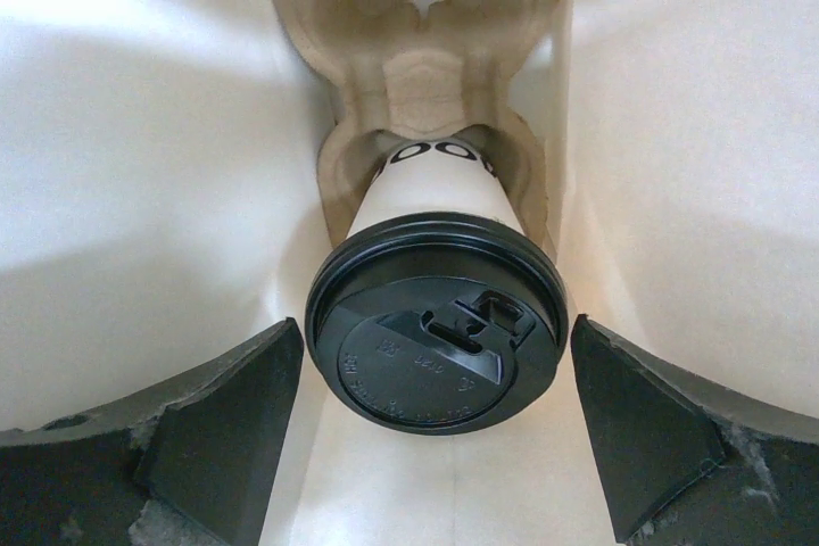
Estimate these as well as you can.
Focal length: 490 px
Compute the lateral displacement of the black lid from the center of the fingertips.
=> right by 0.1 centimetres
